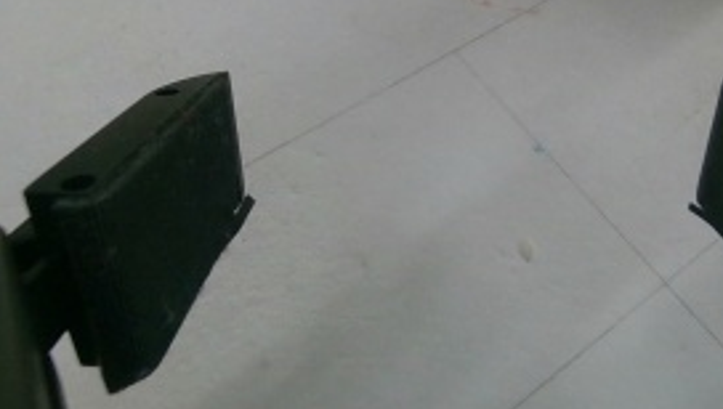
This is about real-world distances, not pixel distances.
Measure the straight-line distance from the point at x=38, y=256 to the point at x=336, y=49.
Answer:
12.5 cm
Could you estimate how far the point at x=38, y=256 is from the camera?
Answer:
7.4 cm
I'd like to know which is nearer the camera: the point at x=19, y=57 or the point at x=182, y=243.
Answer:
the point at x=182, y=243
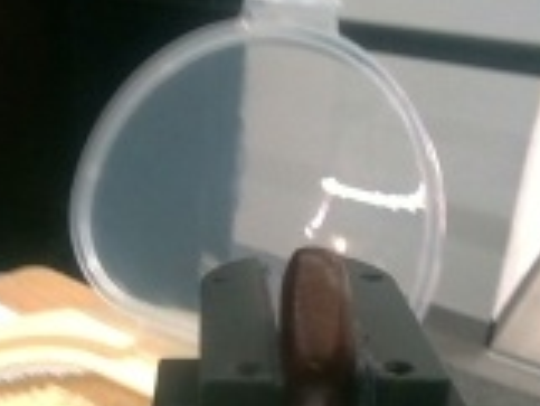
Measure the straight-line distance from the point at x=78, y=347 to the point at x=310, y=300.
Answer:
23.0 cm
Could you estimate how far the point at x=229, y=125 is from the camera?
Answer:
30.0 cm
I'd like to know which is nearer the camera: the point at x=65, y=320 or the point at x=444, y=122.
Answer:
the point at x=65, y=320
